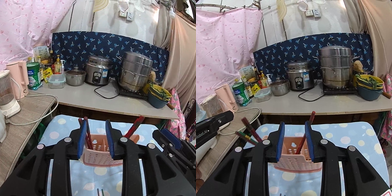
Need the farther of the counter seen at 80,96 and the pink perforated utensil basket seen at 100,152 from the camera.
Answer:
the counter
Distance between the rice cooker seen at 98,72 and the counter seen at 80,96 please
Answer in centimetres.
Answer:
26.9 centimetres
Find the distance between the blue spotted cloth seen at 59,130 and the camera. Answer in centimetres.
Answer:
42.6 centimetres
farther from camera: the rice cooker seen at 98,72 than the stacked steamer pot seen at 136,72? Yes or no?
Answer:
yes
